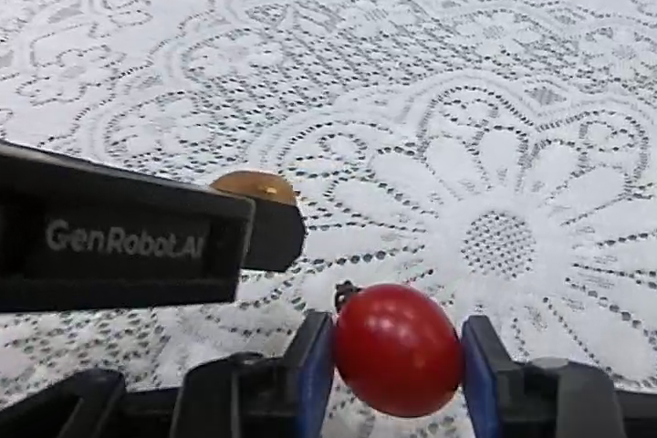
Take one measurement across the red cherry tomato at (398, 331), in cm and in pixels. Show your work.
Physical size ≈ 2.7 cm
Edge pixels: (398, 285), (398, 416)
Size in pixels = 416 − 285 = 131 px
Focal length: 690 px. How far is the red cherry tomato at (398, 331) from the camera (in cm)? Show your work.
Depth = focal length × physical size / size in pixels = 690 × 2.7 / 131 = 14.2 cm
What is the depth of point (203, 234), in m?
0.108
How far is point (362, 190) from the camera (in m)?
0.290
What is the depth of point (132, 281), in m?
0.095
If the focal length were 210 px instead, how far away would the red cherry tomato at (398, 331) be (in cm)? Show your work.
Depth = focal length × physical size / size in pixels = 210 × 2.7 / 131 = 4.3 cm
